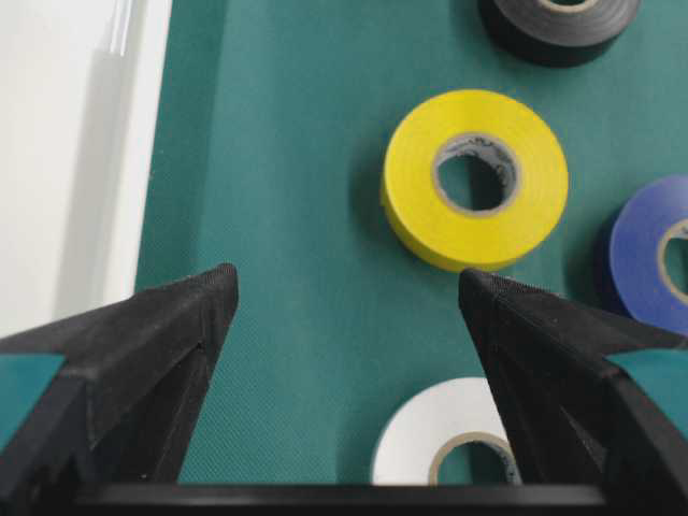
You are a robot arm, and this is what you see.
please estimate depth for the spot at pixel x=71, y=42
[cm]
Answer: 30
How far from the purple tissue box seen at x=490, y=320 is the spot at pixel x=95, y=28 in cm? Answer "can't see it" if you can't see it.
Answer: can't see it
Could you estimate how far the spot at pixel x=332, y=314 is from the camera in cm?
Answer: 27
